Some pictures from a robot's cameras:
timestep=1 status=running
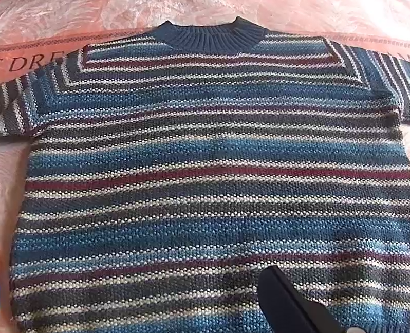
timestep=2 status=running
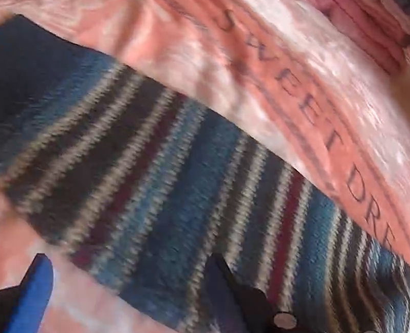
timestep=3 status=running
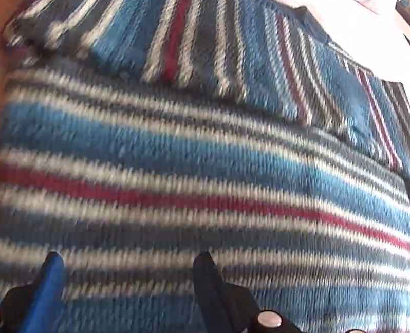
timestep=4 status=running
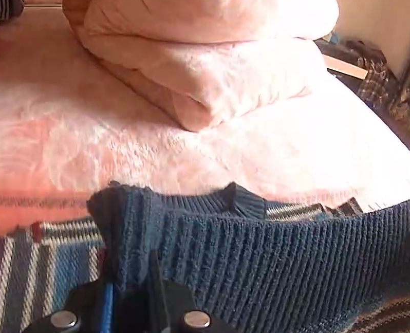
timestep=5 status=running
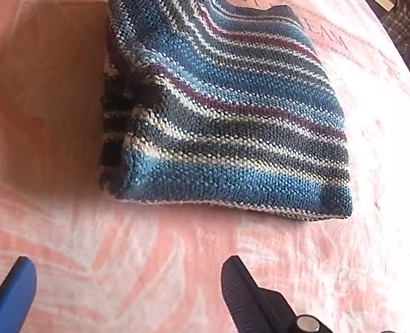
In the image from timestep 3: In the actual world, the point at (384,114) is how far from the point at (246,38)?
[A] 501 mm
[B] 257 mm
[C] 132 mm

[B] 257 mm

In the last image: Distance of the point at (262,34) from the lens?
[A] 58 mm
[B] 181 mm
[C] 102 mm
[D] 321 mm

[D] 321 mm

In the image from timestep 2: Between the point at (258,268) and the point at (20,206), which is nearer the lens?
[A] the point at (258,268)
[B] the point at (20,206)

[B] the point at (20,206)

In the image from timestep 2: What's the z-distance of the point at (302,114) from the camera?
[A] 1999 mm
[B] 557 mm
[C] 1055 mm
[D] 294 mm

[D] 294 mm

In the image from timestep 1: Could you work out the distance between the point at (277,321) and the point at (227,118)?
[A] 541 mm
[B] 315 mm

[B] 315 mm

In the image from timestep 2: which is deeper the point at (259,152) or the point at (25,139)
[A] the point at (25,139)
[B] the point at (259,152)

[B] the point at (259,152)

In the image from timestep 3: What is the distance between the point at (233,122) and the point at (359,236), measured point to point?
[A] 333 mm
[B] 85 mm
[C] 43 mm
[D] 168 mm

[D] 168 mm

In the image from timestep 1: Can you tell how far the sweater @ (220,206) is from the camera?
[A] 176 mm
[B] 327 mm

[B] 327 mm

